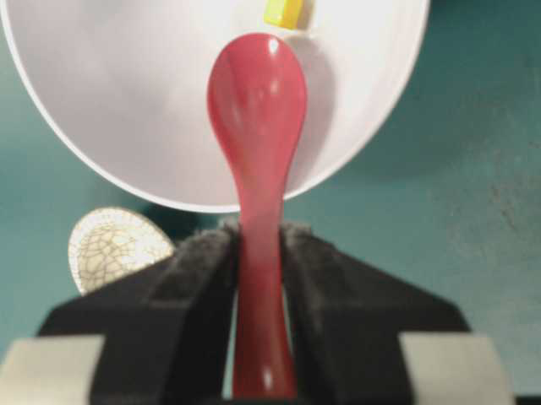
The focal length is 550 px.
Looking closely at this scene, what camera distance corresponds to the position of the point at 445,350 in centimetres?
7.8

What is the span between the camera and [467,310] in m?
0.24

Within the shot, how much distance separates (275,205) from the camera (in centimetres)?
16.9

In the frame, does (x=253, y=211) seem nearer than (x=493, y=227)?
Yes

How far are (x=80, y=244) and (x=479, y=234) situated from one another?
6.99 inches

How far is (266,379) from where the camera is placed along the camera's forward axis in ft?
0.49

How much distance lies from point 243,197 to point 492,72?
0.388ft

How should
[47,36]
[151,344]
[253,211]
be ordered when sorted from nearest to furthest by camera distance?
[151,344] → [253,211] → [47,36]

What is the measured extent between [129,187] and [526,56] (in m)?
0.16

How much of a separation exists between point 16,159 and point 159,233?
0.12 meters

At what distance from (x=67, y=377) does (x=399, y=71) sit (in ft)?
0.44

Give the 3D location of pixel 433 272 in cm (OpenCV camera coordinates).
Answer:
(7.3, 2.7, 24.1)

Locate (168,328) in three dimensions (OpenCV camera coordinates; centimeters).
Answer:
(-1.5, 1.7, 8.1)

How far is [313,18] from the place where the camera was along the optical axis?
211 millimetres

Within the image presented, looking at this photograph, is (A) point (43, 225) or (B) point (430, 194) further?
(A) point (43, 225)

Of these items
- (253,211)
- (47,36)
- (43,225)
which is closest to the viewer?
(253,211)

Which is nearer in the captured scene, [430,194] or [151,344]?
[151,344]

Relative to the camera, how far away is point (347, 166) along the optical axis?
243mm

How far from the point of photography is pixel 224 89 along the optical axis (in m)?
0.18

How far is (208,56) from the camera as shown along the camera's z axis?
228 millimetres

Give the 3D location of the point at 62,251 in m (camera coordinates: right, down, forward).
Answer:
(-0.120, 0.024, 0.321)

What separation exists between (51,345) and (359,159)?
0.18 meters

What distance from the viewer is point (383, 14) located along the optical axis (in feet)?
0.61
